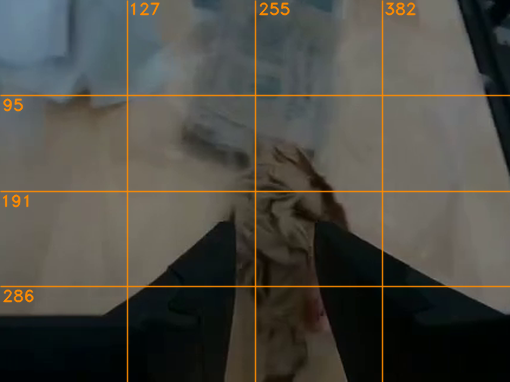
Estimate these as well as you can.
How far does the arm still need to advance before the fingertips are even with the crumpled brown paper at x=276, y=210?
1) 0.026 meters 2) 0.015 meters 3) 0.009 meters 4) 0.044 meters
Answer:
1
